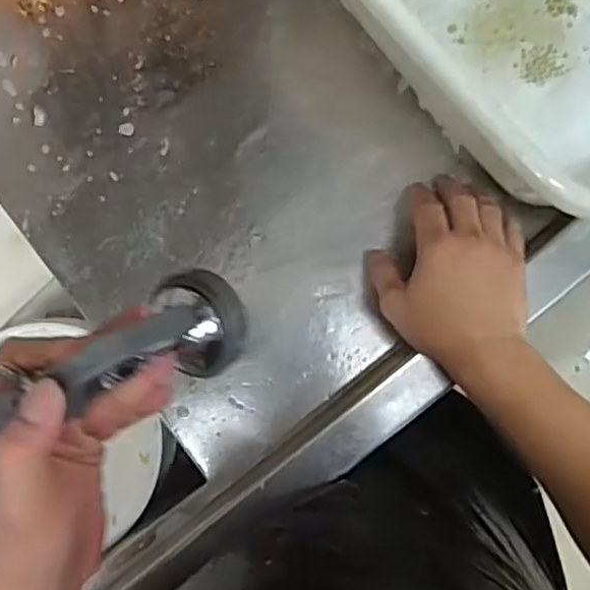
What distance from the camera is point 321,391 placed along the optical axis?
1.903 ft

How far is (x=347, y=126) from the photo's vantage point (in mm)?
578

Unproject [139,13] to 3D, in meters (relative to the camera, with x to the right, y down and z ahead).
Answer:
(-0.147, -0.266, 0.583)

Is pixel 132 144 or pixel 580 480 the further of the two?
pixel 132 144

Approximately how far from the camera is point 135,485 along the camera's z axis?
2.026 feet

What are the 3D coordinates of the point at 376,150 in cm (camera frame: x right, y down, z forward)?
(7.1, -13.0, 57.9)

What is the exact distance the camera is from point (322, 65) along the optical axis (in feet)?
1.914

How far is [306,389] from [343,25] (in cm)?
33.1

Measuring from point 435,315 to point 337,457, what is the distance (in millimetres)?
137

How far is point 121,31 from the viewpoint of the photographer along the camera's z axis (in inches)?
22.96

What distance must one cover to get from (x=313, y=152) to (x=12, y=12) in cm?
31.6

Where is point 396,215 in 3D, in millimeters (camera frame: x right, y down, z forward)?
(88, -72, 583)

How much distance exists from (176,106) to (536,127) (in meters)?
0.311

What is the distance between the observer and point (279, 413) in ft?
1.904

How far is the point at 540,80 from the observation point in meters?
0.467

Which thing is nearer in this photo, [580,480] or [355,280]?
[580,480]

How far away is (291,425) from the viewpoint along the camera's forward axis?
1.894 feet

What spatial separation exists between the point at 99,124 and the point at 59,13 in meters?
0.114

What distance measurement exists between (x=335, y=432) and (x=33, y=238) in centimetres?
32.0

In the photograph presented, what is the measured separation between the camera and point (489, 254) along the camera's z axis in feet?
1.603
